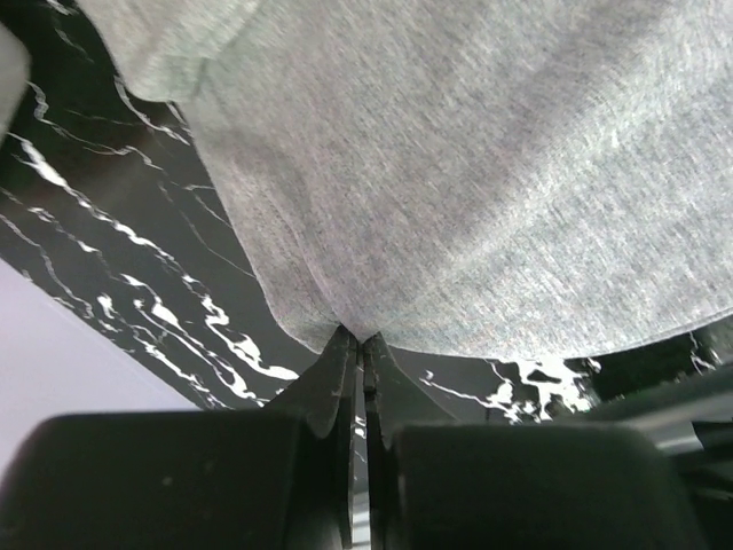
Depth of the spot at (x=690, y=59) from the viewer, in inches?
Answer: 5.2
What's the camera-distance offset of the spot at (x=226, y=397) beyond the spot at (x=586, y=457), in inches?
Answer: 12.1
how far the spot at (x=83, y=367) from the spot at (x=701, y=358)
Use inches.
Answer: 16.6
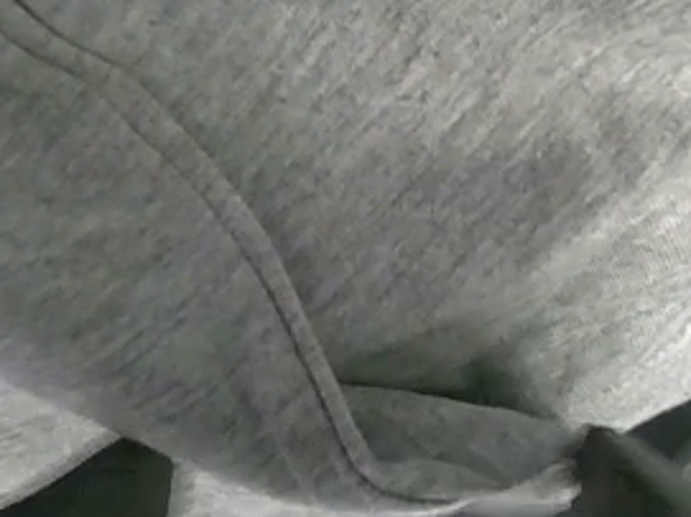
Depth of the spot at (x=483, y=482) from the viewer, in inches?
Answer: 5.2
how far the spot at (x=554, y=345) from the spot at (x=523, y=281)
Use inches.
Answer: 0.6
